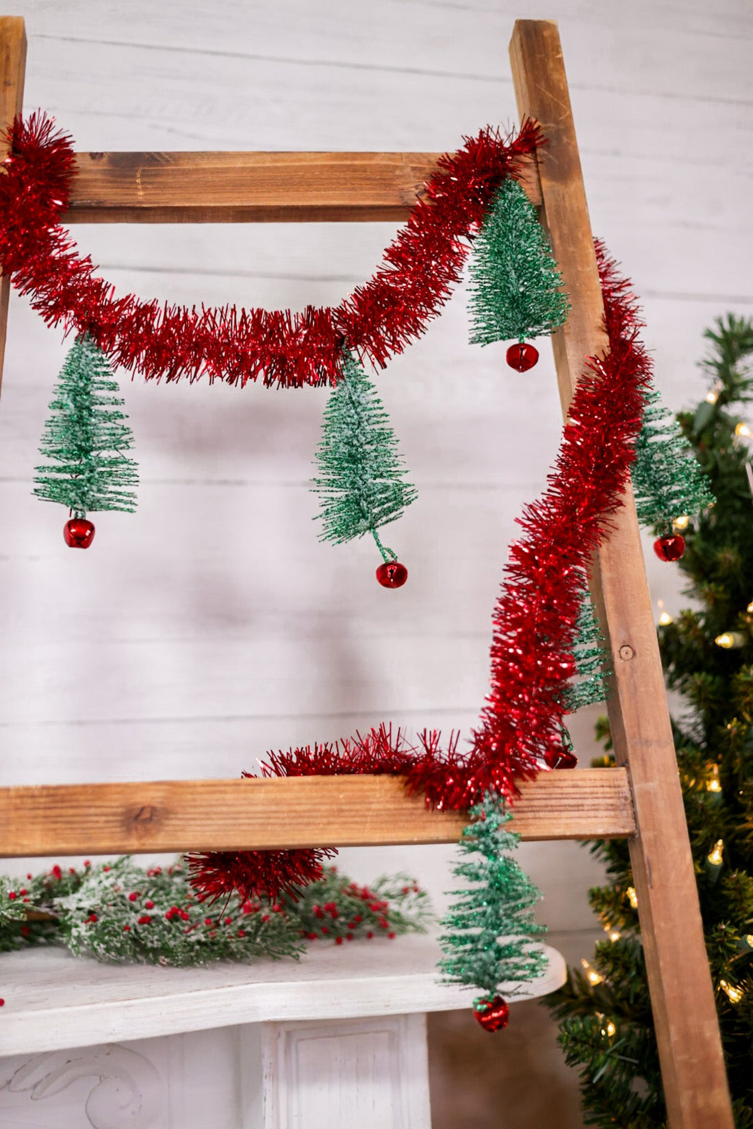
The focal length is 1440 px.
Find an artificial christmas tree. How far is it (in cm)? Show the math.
Pixel: (491, 917)
Edges: (489, 795), (493, 1030)
Size in pixels = √((493 − 489)² + (1030 − 795)²) = 235 px
True size ≈ 13.0 cm
Distance = focal length × true size / size in pixels = 1440 × 13.0 / 235 = 79.7 cm
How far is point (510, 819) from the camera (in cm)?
82.8
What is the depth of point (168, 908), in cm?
95.6
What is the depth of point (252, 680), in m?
1.185
